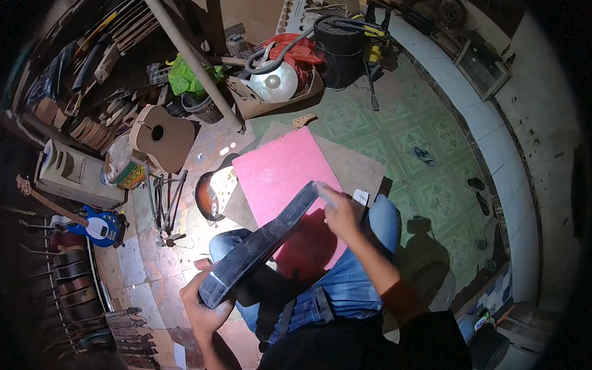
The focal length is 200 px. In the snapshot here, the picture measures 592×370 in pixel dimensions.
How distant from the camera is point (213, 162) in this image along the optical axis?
1222 millimetres

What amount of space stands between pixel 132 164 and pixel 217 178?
2.230 feet

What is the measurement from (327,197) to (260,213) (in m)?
0.332

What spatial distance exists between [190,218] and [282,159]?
2.663 ft

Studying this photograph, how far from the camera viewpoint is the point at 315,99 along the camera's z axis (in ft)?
4.130

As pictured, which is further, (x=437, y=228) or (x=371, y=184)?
(x=437, y=228)

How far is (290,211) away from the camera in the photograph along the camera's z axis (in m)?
0.422

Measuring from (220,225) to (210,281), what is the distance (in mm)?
933

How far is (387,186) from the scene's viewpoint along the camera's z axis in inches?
42.43

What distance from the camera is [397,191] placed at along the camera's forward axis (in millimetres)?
1083

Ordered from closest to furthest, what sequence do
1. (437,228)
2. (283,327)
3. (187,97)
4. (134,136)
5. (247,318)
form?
(283,327)
(247,318)
(134,136)
(437,228)
(187,97)

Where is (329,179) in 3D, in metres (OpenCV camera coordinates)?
(0.124, -0.022, 0.715)

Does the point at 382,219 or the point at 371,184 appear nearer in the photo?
the point at 382,219

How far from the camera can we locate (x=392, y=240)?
0.533m

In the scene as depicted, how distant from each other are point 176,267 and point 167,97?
1.209m

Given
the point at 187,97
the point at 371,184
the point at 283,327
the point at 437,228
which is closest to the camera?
the point at 283,327

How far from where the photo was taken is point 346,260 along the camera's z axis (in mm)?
547

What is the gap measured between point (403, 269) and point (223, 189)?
46.68 inches

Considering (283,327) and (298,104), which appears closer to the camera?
(283,327)

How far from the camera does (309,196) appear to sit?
0.440 metres

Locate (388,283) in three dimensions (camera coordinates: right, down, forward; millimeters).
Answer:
(200, 207, 348)

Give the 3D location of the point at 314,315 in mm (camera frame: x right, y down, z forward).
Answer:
(51, 330, 417)

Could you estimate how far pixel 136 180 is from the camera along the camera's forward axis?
3.769 ft
